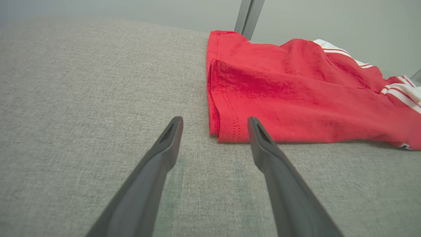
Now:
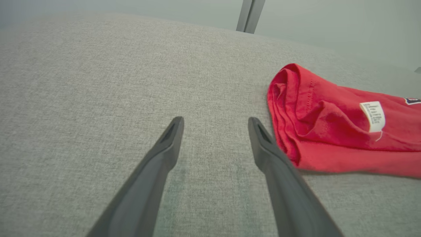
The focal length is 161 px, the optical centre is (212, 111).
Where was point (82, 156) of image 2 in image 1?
[55, 188]
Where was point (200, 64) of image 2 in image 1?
[193, 76]
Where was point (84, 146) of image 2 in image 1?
[59, 175]
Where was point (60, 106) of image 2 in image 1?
[35, 126]
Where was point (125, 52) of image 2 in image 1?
[112, 62]
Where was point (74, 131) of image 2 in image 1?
[48, 157]
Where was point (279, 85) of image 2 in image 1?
moved
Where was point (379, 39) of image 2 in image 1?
[376, 46]
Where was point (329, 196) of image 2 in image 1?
hidden
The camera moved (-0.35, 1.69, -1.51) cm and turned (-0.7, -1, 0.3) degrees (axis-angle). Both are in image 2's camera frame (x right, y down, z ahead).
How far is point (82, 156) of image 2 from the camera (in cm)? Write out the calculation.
In image 1: (55, 188)
Lens distortion: too large to triangulate
Depth by eye ≈ 11.9 cm
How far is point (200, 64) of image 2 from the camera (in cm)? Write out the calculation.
In image 1: (193, 76)
Lens distortion: small
With the camera's turn undone = (193, 76) rotated by (0.7, 1, -0.3) degrees = (196, 74)
Disparity in y = 74 − 64 = 10 px
Pixels from centre = 74 − 111 = -37 px
Depth = (focal length × move down − pixels from centre × move ahead) / disparity = (161 × 1.69 − (-37) × (-1.51)) / 10 = (272.09 − 55.87) / 10 = 216.22 / 10 = 21.6 cm
